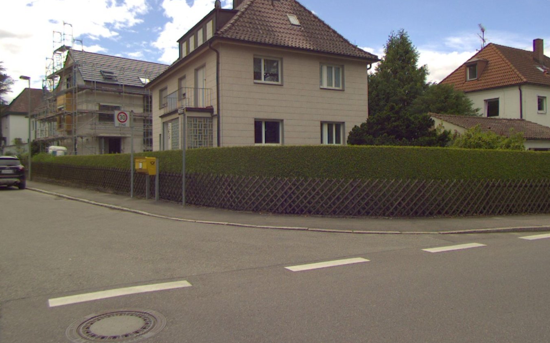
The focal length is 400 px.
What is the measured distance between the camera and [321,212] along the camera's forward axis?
10.8 m

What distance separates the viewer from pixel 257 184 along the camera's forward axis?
11.3 meters

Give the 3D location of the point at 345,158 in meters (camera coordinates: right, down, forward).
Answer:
(1.86, -0.33, 10.91)

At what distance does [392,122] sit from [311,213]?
783cm

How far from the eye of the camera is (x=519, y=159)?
12.7 meters

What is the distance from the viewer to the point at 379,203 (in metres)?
10.8

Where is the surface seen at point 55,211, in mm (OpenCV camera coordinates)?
(-6384, 1120, 11377)

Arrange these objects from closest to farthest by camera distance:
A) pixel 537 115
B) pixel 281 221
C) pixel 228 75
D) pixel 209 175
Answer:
pixel 281 221
pixel 209 175
pixel 228 75
pixel 537 115

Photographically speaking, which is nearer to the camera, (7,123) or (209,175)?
(209,175)

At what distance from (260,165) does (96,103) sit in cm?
2910

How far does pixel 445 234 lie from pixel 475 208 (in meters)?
2.86

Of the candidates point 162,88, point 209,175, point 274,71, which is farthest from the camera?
point 162,88

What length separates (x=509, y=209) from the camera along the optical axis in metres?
12.2

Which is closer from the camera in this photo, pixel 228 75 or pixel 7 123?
pixel 228 75

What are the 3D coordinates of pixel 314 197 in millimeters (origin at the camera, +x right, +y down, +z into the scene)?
(1016, 648, 10657)

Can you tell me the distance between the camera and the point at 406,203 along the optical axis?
10.7 m

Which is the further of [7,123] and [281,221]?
[7,123]

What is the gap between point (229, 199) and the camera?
11.4m

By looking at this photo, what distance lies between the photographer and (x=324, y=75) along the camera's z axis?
67.2 feet

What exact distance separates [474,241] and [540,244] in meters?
1.12

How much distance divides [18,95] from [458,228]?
64.9 meters

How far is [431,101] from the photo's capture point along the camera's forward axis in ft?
92.4

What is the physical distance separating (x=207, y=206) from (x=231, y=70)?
7811mm
